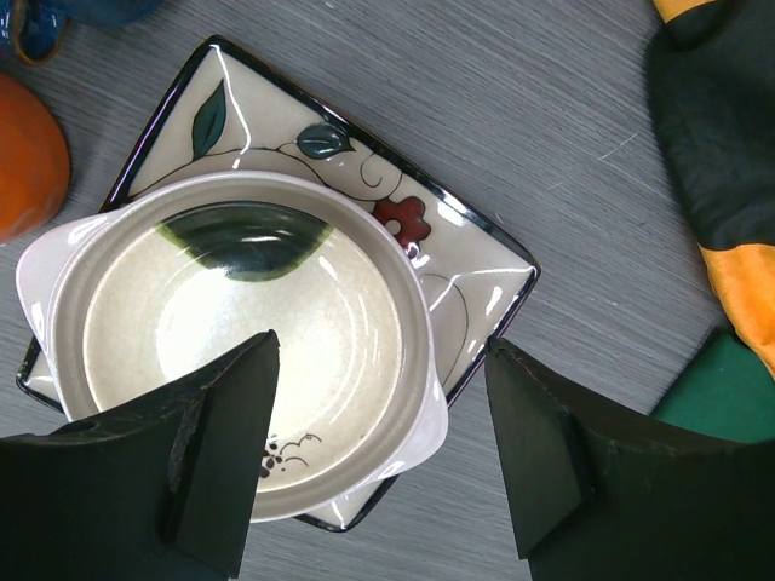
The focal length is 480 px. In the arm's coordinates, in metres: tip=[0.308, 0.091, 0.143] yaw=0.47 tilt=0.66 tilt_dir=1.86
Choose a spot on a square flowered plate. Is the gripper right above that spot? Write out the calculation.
Square flowered plate: at (472, 260)
Where the gripper would land: (358, 286)
Gap right in the image ≈ 0.065 m
Gap up in the image ≈ 0.009 m
Image right, in the arm's axes = (cos(yaw), sin(yaw)) = (cos(0.47), sin(0.47)) = (0.892, 0.453)
Image up, in the arm's axes = (-sin(yaw), cos(yaw)) = (-0.453, 0.892)
Move = gap right * image right + gap up * image up = 0.065 * (0.892, 0.453) + 0.009 * (-0.453, 0.892) = (0.054, 0.037) m
Goal = tip + move = (0.308, 0.091) + (0.054, 0.037) = (0.362, 0.128) m
Distance to move = sqrt(0.054^2 + 0.037^2) = 0.065 m
Lined up (within 0.02 m)? 0.065 >= 0.02, so no
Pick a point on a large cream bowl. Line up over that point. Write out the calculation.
Large cream bowl: at (216, 317)
Where the gripper would land: (358, 286)
Gap right in the image ≈ -0.072 m
Gap up in the image ≈ -0.015 m
Image right, in the arm's axes = (cos(yaw), sin(yaw)) = (cos(0.47), sin(0.47)) = (0.892, 0.453)
Image up, in the arm's axes = (-sin(yaw), cos(yaw)) = (-0.453, 0.892)
Move = gap right * image right + gap up * image up = -0.072 * (0.892, 0.453) + (-0.015) * (-0.453, 0.892) = (-0.057, -0.046) m
Goal = tip + move = (0.308, 0.091) + (-0.057, -0.046) = (0.251, 0.045) m
Distance to move = sqrt((-0.057)^2 + (-0.046)^2) = 0.073 m
Already lined up (within 0.02 m)? 0.073 >= 0.02, so no
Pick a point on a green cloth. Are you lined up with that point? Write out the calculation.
Green cloth: at (727, 400)
Where the gripper would land: (358, 286)
Gap right in the image ≈ 0.242 m
Gap up in the image ≈ -0.086 m
Image right, in the arm's axes = (cos(yaw), sin(yaw)) = (cos(0.47), sin(0.47)) = (0.892, 0.453)
Image up, in the arm's axes = (-sin(yaw), cos(yaw)) = (-0.453, 0.892)
Move = gap right * image right + gap up * image up = 0.242 * (0.892, 0.453) + (-0.086) * (-0.453, 0.892) = (0.255, 0.033) m
Goal = tip + move = (0.308, 0.091) + (0.255, 0.033) = (0.563, 0.124) m
Distance to move = sqrt(0.255^2 + 0.033^2) = 0.257 m
Lined up (within 0.02 m)? 0.257 >= 0.02, so no
